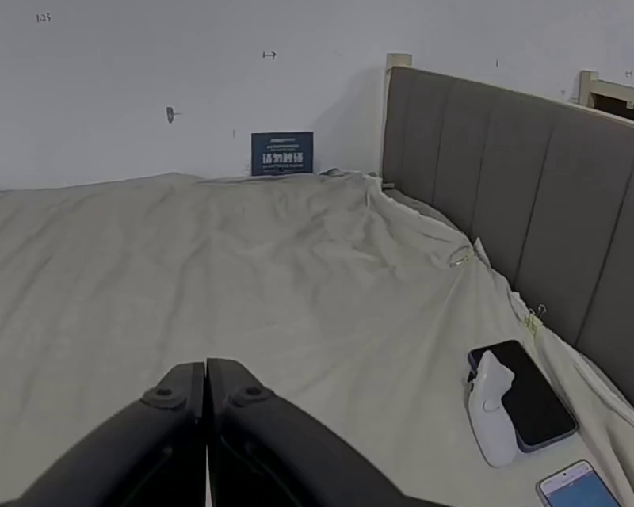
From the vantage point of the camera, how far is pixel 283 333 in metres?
0.599

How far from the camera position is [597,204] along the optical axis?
1.652ft

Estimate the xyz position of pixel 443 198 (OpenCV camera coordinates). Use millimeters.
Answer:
(256, -103, 889)

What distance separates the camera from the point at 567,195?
21.89 inches

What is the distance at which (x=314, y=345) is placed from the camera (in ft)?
1.905

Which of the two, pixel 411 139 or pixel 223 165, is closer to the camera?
pixel 411 139

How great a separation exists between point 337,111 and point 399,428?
947 mm

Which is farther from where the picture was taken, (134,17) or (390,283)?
(134,17)

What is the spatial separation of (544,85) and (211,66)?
110.7 cm

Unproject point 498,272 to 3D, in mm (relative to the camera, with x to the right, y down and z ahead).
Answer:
(297, 38, 715)

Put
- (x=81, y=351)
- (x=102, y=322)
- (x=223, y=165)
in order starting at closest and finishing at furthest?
1. (x=81, y=351)
2. (x=102, y=322)
3. (x=223, y=165)

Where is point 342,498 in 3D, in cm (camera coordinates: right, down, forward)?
(0.6, 3.8, 6.4)

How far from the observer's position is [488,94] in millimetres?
718

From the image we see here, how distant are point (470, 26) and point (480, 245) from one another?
80.6 cm

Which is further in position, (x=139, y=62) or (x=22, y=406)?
(x=139, y=62)

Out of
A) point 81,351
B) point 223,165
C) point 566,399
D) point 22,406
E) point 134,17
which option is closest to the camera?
point 22,406

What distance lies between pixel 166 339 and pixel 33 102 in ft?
2.817

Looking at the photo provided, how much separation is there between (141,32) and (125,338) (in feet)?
2.718

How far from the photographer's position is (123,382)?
19.23 inches

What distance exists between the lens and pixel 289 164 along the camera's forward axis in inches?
49.30

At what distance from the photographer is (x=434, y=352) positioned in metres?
0.570

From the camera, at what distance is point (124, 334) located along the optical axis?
562mm

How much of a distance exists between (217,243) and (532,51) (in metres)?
1.199
